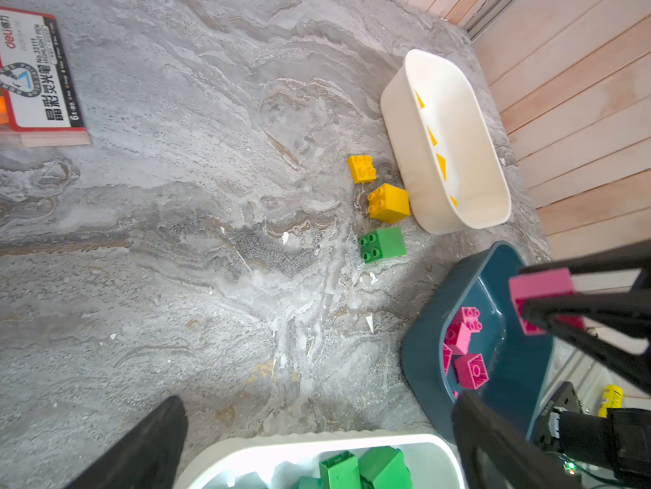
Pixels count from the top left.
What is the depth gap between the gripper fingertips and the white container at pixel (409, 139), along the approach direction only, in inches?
12.8 in
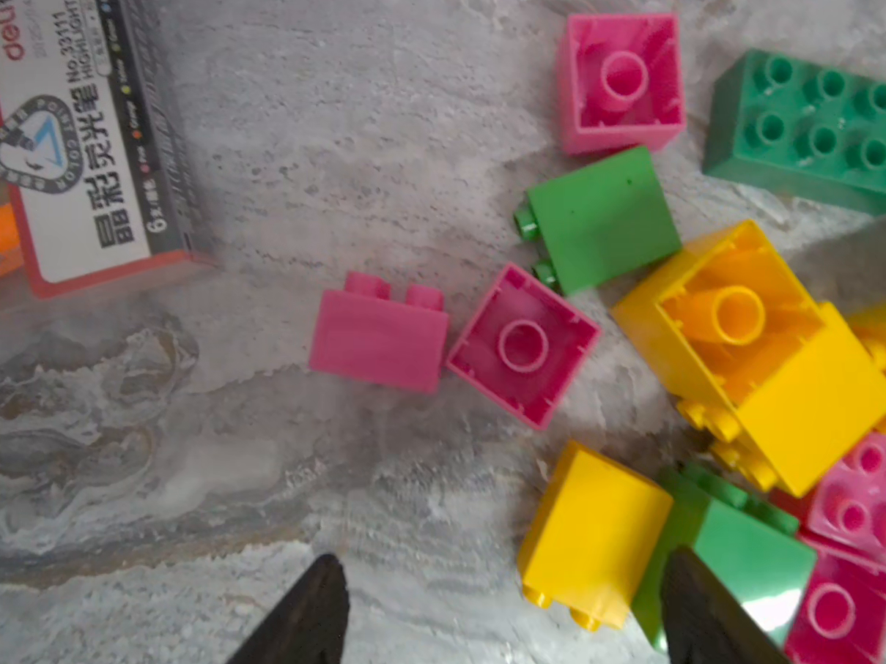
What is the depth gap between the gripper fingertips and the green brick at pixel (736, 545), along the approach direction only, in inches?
1.0 in
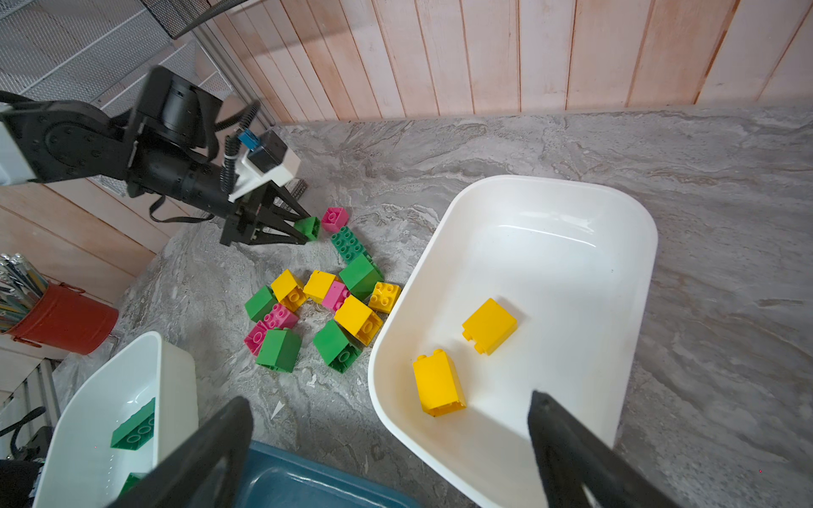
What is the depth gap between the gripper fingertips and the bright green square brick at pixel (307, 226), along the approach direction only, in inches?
12.7 in
